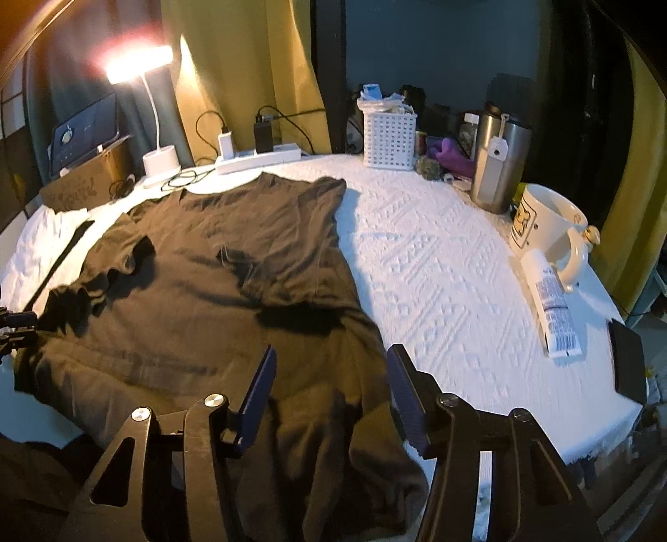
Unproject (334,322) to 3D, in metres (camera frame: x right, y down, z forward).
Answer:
(0.001, 0.029, 0.199)

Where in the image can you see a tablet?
(85, 129)

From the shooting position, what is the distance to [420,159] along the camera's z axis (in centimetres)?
42.3

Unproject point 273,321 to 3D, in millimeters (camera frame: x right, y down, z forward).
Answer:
(-49, 30, 208)

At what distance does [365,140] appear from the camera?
1.391ft

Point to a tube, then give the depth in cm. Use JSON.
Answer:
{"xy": [550, 308], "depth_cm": 17.7}

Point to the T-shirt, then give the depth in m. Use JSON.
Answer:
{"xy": [208, 292], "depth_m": 0.231}

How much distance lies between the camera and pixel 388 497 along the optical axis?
0.104 metres

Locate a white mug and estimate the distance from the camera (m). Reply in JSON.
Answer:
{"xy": [546, 225], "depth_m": 0.205}

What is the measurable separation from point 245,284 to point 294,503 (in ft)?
0.568

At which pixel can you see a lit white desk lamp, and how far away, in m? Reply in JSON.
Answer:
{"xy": [160, 163], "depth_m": 0.479}

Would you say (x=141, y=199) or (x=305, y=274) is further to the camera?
(x=141, y=199)

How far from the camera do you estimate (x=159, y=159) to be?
47.1 cm

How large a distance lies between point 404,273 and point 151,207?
0.445m

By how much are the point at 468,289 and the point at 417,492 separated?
0.187 metres

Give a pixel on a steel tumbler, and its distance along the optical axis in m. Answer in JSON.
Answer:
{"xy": [498, 163], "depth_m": 0.267}

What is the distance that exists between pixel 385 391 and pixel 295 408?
58 millimetres

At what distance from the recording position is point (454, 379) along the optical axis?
16.6 centimetres

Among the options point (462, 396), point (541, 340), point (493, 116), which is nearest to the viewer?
point (462, 396)

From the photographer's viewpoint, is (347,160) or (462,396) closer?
(462,396)

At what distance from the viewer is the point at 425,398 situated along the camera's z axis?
77 millimetres

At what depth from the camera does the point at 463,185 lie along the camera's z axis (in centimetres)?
38.3

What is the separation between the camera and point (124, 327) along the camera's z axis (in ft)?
0.652
